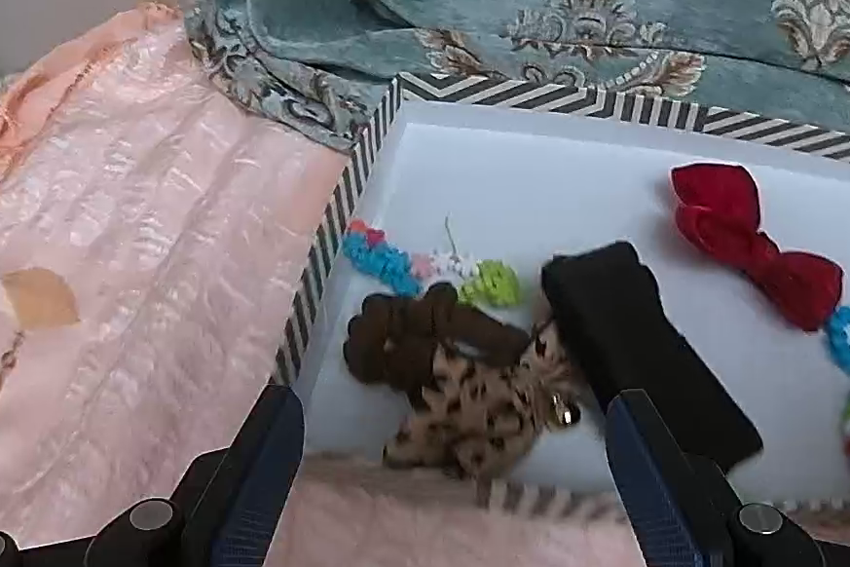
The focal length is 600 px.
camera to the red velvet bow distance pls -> 27.4 cm
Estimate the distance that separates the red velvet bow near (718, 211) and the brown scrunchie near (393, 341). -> 16.8 cm
